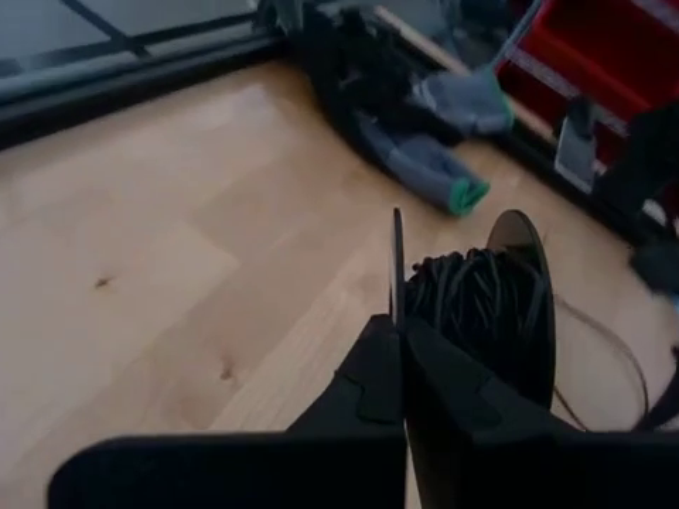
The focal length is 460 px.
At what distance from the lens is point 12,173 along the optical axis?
23.9cm

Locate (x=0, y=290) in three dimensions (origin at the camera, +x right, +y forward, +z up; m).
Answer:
(-0.143, 0.199, -0.015)

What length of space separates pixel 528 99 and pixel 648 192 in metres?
1.377

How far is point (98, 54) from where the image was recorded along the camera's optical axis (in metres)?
1.638

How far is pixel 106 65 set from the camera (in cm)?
29.8

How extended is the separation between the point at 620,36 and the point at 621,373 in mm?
1633

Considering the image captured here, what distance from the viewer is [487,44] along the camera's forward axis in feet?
9.698

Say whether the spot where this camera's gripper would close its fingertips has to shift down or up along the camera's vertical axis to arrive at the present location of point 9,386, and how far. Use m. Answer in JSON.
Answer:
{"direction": "down", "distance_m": 0.030}

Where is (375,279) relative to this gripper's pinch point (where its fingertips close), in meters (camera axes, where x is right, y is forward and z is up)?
(0.008, 0.188, 0.004)

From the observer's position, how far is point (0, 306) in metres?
0.195

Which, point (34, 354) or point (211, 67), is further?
point (211, 67)

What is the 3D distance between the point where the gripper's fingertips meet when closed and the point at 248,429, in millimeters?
123

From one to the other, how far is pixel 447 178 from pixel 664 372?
24.5 cm

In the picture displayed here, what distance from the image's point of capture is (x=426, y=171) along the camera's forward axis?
1.201 feet

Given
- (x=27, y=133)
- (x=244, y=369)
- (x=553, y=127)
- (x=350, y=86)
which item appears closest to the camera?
(x=244, y=369)

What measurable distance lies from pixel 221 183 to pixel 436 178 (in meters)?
0.167

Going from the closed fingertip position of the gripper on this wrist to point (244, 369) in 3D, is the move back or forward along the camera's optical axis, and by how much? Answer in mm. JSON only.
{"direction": "forward", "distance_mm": 111}

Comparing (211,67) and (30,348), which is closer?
(30,348)

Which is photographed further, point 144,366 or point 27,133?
point 27,133

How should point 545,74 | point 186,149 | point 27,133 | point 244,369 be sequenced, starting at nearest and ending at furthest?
point 244,369, point 27,133, point 186,149, point 545,74

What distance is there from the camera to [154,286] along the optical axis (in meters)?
0.229

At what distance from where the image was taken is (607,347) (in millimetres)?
357

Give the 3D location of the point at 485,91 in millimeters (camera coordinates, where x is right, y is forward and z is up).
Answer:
(158, 486, 176)

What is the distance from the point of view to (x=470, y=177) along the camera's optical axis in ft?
1.259

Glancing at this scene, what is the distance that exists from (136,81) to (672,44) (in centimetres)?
172.2

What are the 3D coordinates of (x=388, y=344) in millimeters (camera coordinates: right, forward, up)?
(9, 87, -17)
